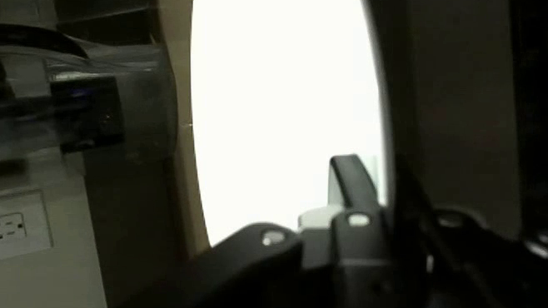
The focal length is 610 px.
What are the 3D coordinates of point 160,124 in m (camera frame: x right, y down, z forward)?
(-0.123, -0.032, 0.655)

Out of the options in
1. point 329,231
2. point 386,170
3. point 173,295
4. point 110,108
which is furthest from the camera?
point 110,108

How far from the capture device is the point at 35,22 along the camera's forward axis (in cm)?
63.9

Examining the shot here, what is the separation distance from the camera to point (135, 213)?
78.2 cm

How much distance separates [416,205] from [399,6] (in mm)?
87

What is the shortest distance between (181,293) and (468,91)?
14.4 centimetres

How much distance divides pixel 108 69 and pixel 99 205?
22.6 centimetres

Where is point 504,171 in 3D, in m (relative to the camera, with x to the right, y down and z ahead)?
(0.083, 0.006, 0.222)

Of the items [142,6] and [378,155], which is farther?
[142,6]

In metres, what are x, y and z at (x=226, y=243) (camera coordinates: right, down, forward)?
(-0.009, 0.018, 0.120)

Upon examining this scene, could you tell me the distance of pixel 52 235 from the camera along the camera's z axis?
30.79 inches

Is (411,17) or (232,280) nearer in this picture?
(232,280)

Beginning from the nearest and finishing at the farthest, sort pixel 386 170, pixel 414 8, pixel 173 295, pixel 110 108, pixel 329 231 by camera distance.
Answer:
pixel 173 295
pixel 329 231
pixel 386 170
pixel 414 8
pixel 110 108

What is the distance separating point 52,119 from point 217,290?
54.7cm

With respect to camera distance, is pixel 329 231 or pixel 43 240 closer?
pixel 329 231

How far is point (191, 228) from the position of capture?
2.267ft

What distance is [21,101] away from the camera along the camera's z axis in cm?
58.5

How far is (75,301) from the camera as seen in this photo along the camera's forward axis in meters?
0.80

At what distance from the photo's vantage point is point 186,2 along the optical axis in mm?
522

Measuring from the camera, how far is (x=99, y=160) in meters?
0.67

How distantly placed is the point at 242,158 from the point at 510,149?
0.367 ft

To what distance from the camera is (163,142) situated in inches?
26.71
